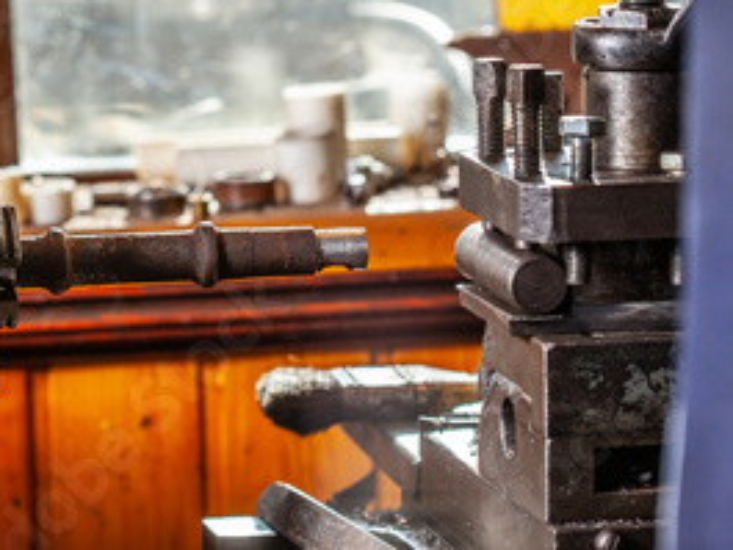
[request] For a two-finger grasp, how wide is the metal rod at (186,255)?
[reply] 1.7 centimetres.
